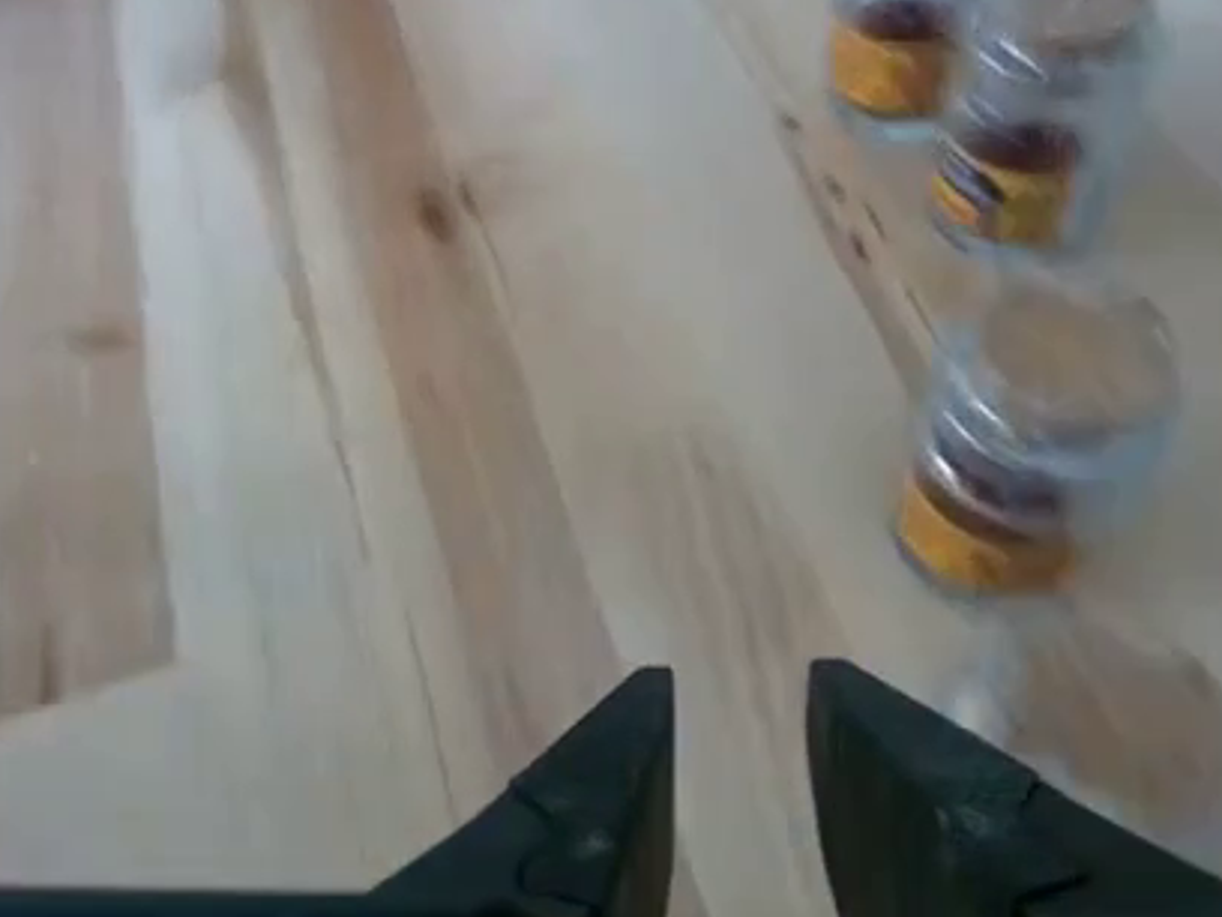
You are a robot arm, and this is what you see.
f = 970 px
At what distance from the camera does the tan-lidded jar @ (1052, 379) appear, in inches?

It's 5.8 inches away.

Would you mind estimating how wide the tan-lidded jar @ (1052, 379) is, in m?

Around 0.036 meters, I'd say.

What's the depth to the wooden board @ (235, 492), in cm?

I'd estimate 22.2 centimeters.

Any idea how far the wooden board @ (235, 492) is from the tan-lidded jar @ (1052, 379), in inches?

Looks like 6.8 inches.

